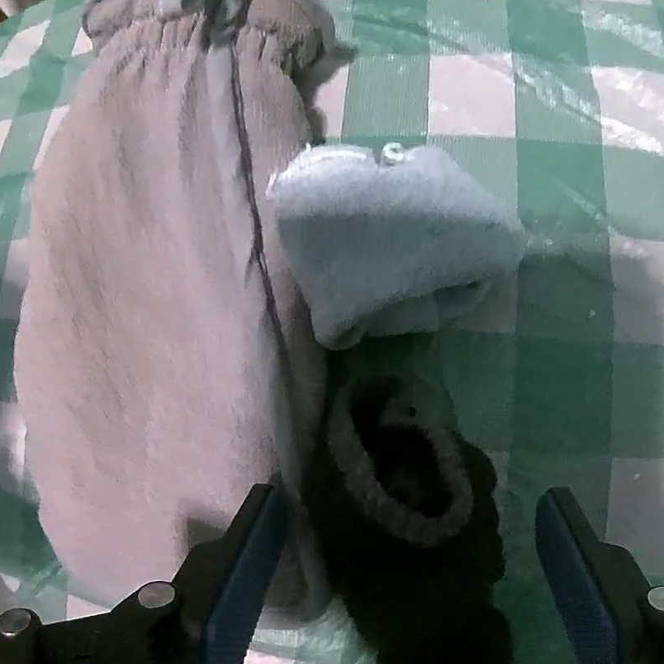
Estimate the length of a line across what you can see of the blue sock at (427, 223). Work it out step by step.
True size ≈ 5.3 cm
Opposite edges: (288, 264), (504, 201)
Size in the image = sqrt((504 - 288)^2 + (264 - 201)^2) = 225 px
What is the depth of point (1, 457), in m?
0.153
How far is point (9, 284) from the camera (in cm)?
16.4
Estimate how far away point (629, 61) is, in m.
0.149
